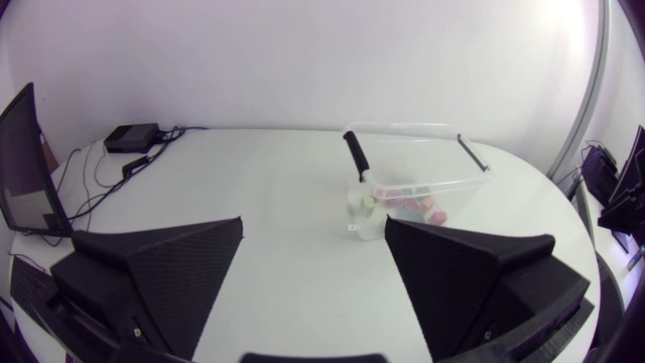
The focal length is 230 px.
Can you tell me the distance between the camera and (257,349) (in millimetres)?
266

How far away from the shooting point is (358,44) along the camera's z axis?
1.884 ft

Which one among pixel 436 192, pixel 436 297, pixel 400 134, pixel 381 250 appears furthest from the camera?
pixel 400 134

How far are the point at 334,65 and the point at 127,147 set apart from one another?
0.756 meters

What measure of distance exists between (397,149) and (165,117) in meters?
0.788

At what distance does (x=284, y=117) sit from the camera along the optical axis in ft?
2.395

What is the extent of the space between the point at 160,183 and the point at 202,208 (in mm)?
181

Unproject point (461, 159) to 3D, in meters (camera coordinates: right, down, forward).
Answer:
(0.332, -0.010, 0.435)

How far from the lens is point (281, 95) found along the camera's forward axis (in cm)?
68.1

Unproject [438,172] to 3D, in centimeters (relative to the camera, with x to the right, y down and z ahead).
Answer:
(31.5, 2.1, 51.2)

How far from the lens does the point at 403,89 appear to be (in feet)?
2.148

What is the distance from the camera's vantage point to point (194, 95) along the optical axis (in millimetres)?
668

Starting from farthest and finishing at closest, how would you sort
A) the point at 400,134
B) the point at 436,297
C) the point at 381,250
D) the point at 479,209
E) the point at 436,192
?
the point at 479,209 > the point at 400,134 > the point at 381,250 > the point at 436,192 > the point at 436,297

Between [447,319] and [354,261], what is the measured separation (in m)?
0.379

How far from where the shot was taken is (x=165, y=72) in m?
0.603

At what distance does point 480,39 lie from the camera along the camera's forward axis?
0.510 meters

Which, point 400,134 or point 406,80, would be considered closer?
point 400,134

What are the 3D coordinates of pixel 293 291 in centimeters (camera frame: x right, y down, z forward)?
(-3.3, 22.2, 35.3)

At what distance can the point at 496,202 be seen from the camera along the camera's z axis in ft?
1.672

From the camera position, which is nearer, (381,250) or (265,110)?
(381,250)

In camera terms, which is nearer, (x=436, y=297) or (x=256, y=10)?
(x=436, y=297)

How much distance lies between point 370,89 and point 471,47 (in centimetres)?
38.6

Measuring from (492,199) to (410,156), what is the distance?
33.0 centimetres
